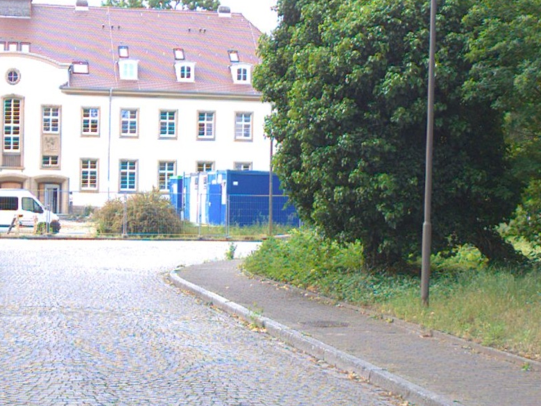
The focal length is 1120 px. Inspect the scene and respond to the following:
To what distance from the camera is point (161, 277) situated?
26.2 meters

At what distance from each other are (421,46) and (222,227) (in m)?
37.0

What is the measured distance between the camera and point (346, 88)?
18.7 m

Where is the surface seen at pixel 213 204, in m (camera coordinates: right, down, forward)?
(-2.86, 0.08, 56.62)

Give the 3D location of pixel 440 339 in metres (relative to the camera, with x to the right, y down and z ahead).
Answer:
(2.06, 1.58, 13.92)

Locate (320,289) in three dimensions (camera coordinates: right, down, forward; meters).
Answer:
(0.87, 1.46, 19.97)

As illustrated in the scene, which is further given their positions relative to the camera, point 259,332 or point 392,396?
point 259,332

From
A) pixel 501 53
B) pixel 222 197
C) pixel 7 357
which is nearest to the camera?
pixel 7 357

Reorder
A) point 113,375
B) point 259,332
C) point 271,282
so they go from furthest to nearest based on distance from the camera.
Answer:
point 271,282 > point 259,332 > point 113,375

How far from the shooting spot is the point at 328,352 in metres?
12.8

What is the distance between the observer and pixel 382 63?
18181mm

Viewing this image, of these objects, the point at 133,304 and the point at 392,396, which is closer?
the point at 392,396

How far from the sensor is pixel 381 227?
19.2 m

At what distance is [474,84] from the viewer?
56.3 ft

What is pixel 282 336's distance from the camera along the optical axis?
14.7m

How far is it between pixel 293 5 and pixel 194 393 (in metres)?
12.3

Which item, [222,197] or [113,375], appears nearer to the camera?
[113,375]

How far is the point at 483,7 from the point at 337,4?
98.2 inches

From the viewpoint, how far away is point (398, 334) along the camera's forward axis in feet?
47.6

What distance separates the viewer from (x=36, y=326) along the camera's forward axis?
14272 mm

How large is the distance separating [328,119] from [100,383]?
957 centimetres

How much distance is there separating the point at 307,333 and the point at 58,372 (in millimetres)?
4815

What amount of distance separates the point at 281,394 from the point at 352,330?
5.15 m
